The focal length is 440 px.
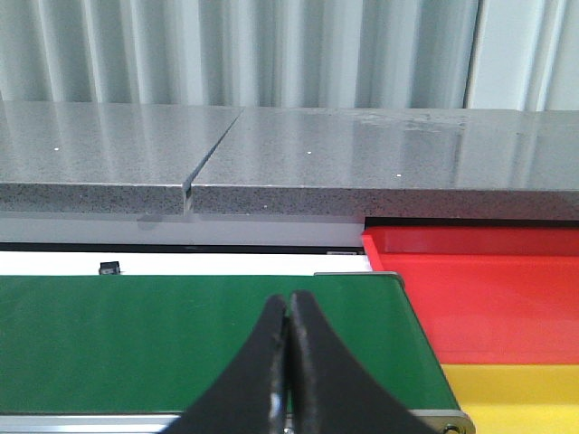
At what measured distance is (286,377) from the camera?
8.4 centimetres

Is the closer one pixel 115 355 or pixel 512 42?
pixel 115 355

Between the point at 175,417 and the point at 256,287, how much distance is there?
0.14 m

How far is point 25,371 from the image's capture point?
282 mm

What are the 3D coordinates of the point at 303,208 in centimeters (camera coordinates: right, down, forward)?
(2.0, 0.2, 54.2)

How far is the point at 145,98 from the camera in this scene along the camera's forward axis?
1.12 metres

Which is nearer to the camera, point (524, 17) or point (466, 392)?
point (466, 392)

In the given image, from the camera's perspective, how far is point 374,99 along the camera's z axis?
1118 mm

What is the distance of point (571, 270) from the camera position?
0.54 metres

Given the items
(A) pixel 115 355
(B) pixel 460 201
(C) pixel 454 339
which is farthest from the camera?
(B) pixel 460 201

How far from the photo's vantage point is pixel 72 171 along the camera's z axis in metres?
0.58

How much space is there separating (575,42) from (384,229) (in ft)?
2.65

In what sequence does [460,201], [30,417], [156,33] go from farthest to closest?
[156,33], [460,201], [30,417]

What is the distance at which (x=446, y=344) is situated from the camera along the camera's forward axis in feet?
1.34

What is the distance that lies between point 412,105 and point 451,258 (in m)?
0.64

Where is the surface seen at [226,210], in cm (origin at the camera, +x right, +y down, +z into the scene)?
(-7.3, 0.5, 54.3)

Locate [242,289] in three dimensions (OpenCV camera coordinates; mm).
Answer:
(-37, 69, 370)

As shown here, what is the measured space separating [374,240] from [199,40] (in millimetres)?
741

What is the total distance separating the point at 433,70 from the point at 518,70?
18.8 cm

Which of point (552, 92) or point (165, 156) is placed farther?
point (552, 92)

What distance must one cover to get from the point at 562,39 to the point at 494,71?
156mm

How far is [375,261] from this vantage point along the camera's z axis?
49.4cm

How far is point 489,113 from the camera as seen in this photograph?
103.5cm
